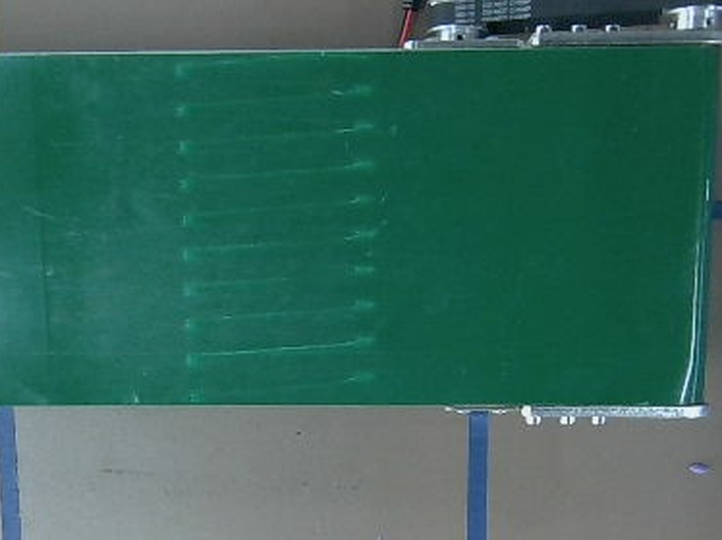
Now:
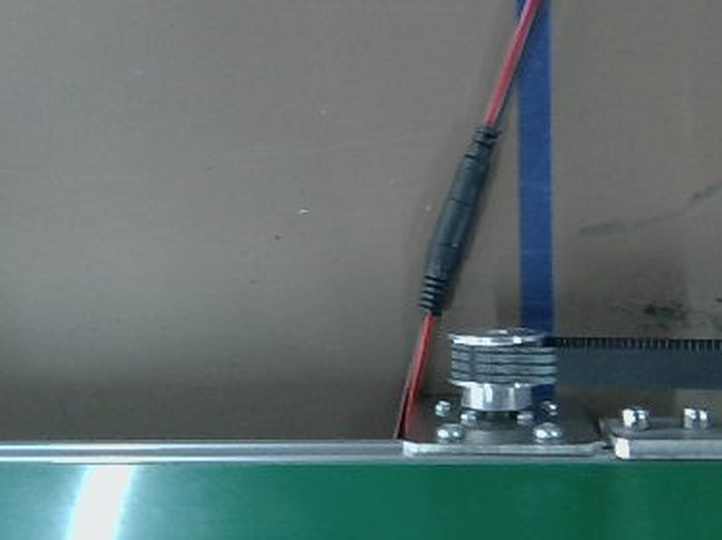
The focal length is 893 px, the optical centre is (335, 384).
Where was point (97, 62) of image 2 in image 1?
out of view
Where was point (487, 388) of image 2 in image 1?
[453, 26]
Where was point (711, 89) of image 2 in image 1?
out of view
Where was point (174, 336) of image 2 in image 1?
[233, 27]
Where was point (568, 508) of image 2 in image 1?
[504, 83]
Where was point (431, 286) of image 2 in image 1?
out of view
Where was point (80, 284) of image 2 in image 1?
out of view
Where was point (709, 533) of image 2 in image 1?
[586, 99]
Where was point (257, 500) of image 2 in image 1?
[312, 80]
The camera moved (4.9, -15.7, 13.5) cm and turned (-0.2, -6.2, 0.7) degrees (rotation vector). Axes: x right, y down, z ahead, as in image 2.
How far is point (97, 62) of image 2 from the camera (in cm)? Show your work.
Match in image 1: out of view, so can't triangulate
Depth ≈ 28.6 cm
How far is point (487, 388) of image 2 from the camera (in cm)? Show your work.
Match in image 1: (453, 26)
Lens distortion: small
Without the rotation = (453, 26) rotated by (0.2, 6.2, -0.7) degrees = (549, 13)
Shift in y = 13 - 388 = -375 px
Pixels from centre = 13 - 384 = -371 px
Depth = (focal length · move down - pixels from centre · move ahead) / shift = (893 · (-15.7) - (-371) · 13.5) / (-375) = (-14020.1 - (-5008.5)) / (-375) = -9011.6 / (-375) = 24.0 cm
